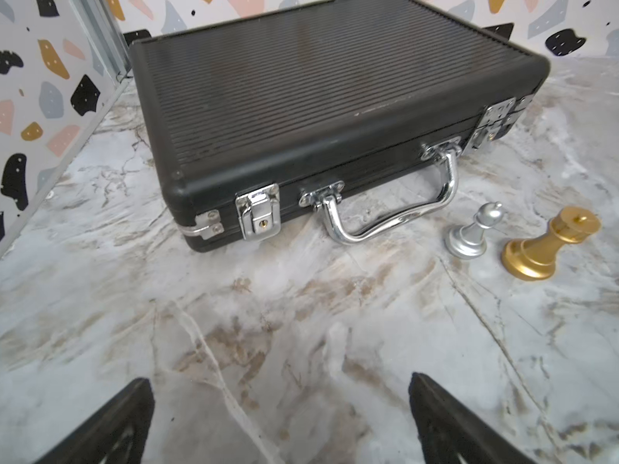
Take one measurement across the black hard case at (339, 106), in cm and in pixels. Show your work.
Actual span ≈ 29.3 cm
Opposite edges: (152, 150), (545, 59)
Apparent span = sqrt((545 - 152)^2 + (150 - 59)^2) = 403 px
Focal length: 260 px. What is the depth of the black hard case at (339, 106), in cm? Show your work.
Distance = focal length * actual span / apparent span = 260 * 29.3 / 403 = 18.9 cm
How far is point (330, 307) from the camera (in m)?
0.17
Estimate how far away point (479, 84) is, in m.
0.19
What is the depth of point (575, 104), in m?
0.28
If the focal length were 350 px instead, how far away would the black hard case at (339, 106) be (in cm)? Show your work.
Distance = focal length * actual span / apparent span = 350 * 29.3 / 403 = 25.4 cm
